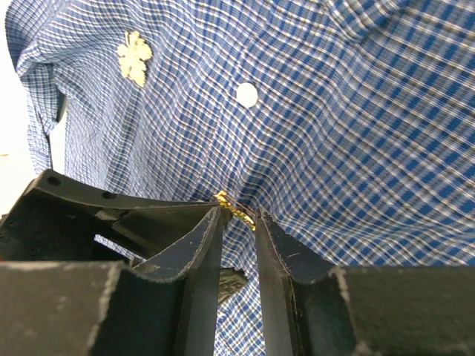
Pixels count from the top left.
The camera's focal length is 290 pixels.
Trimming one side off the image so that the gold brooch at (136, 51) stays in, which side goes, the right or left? right
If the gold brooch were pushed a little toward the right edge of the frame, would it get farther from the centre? no
